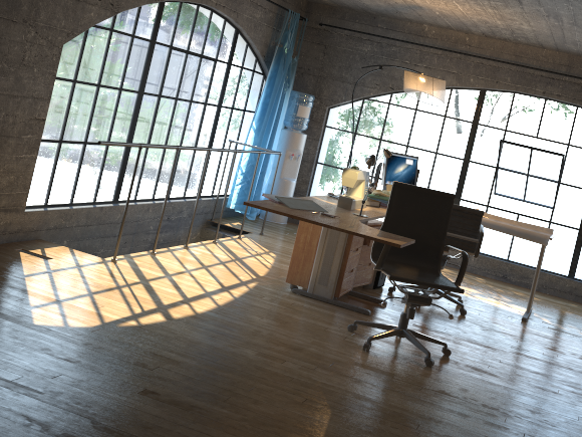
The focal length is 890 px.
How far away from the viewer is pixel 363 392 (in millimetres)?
4652

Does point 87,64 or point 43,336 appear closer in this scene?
point 43,336

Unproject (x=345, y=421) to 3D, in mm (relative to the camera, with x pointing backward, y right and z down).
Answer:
(-4173, 255, 921)

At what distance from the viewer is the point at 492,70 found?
9332mm

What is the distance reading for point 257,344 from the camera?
509 centimetres

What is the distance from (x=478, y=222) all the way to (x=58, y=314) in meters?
3.56

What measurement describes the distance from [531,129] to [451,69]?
13743mm

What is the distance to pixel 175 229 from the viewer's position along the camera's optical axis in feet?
27.7

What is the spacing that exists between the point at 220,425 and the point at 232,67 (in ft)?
69.8

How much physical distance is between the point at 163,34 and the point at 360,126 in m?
8.77

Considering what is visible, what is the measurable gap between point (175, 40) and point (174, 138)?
4558 mm

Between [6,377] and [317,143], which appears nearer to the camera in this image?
[6,377]

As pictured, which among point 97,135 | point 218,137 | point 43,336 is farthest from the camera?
point 97,135

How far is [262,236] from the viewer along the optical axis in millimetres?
8799

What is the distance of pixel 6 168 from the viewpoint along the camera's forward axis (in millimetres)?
5918

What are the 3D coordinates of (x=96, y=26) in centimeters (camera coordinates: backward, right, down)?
(-647, -141, -140)

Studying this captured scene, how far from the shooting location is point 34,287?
5.23m

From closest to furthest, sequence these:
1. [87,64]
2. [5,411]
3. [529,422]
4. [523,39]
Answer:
1. [5,411]
2. [529,422]
3. [523,39]
4. [87,64]

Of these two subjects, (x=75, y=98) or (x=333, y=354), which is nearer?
(x=333, y=354)

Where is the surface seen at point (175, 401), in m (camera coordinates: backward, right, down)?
(-3.97, -0.49, 0.78)

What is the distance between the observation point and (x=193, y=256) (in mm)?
7087

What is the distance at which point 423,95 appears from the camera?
758 centimetres

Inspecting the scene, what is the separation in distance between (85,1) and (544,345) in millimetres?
4205
